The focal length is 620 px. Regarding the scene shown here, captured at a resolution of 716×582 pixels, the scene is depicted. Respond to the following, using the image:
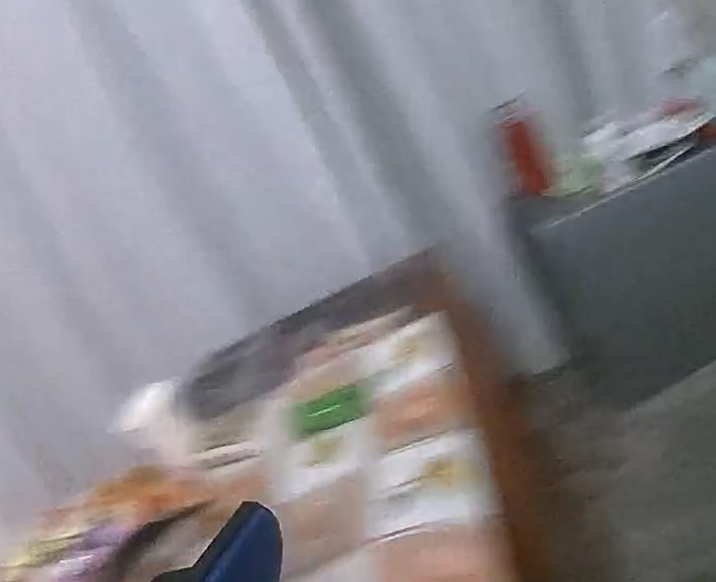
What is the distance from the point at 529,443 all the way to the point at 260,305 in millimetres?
634

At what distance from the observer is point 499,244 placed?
1.223m

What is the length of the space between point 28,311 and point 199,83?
2.221ft

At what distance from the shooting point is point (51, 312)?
1368 mm

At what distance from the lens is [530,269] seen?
123.4cm

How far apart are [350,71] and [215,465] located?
78.2 cm

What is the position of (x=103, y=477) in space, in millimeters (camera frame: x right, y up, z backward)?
(-701, -465, -1501)

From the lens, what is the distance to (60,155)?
1.256 m

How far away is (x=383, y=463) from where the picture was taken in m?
0.477

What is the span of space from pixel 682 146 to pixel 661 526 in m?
0.661

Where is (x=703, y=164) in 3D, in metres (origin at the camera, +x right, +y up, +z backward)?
(0.571, 0.227, -0.917)

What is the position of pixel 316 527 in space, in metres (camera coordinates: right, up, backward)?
(-0.038, -0.175, -0.446)

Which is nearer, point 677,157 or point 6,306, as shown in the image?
point 677,157

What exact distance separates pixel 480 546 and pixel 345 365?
0.323 m

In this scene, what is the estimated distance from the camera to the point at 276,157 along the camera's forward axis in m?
1.192

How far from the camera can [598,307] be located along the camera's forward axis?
3.281 feet

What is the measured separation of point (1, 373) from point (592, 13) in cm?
163.9

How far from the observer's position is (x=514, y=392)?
1.332m

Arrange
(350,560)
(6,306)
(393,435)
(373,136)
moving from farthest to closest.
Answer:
1. (6,306)
2. (373,136)
3. (393,435)
4. (350,560)

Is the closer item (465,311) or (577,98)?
(465,311)

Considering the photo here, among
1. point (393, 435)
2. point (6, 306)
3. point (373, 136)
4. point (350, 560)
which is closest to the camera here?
point (350, 560)

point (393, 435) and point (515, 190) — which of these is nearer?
point (393, 435)

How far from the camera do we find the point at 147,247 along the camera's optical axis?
51.76 inches
